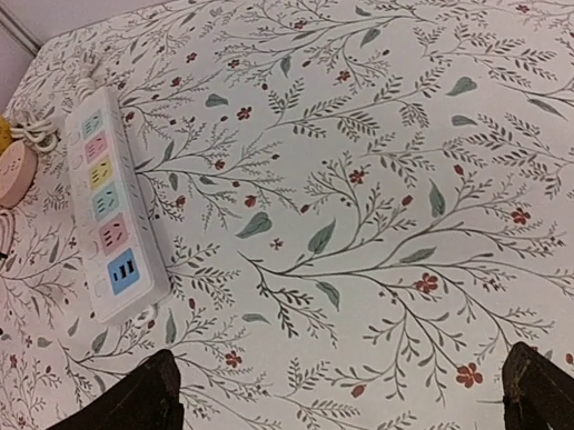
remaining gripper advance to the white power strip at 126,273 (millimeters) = 168
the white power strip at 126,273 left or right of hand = left
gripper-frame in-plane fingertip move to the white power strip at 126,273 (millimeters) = left by 185, down by 112
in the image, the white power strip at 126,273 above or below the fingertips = above
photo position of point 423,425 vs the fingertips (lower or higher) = lower
